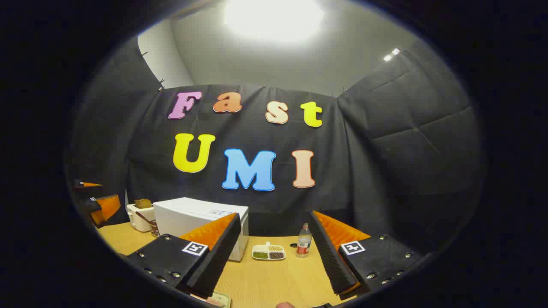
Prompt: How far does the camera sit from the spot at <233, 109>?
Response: 1.014 m

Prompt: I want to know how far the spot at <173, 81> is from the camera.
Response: 1.595 m

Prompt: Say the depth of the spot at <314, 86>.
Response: 2.335 m

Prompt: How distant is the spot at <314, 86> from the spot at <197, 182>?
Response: 2.691 m

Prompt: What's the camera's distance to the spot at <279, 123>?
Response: 1.045 m

